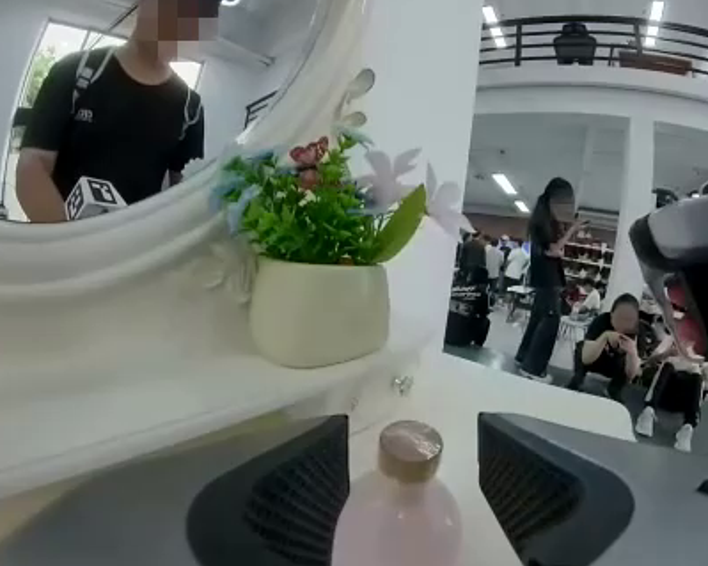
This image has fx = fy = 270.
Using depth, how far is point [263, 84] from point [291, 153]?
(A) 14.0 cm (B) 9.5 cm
(A) 14.0 cm
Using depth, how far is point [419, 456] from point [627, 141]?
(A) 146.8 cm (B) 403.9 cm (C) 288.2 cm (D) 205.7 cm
(C) 288.2 cm
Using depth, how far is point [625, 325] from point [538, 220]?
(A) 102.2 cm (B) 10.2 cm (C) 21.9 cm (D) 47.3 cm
(A) 102.2 cm
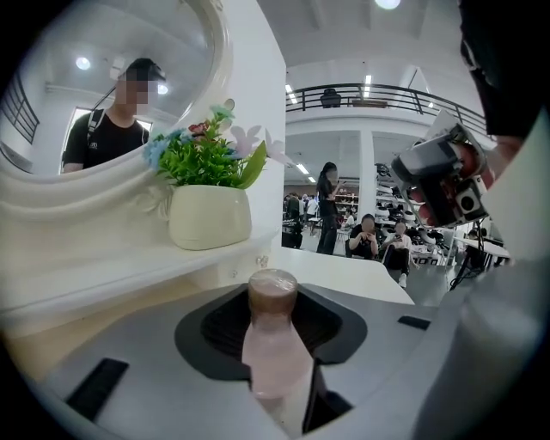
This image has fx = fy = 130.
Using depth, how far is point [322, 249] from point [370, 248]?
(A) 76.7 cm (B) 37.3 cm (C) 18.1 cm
(A) 76.7 cm
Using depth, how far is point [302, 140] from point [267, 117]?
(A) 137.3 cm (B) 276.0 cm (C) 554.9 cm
(B) 276.0 cm
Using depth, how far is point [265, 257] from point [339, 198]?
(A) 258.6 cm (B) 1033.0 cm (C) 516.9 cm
(C) 516.9 cm
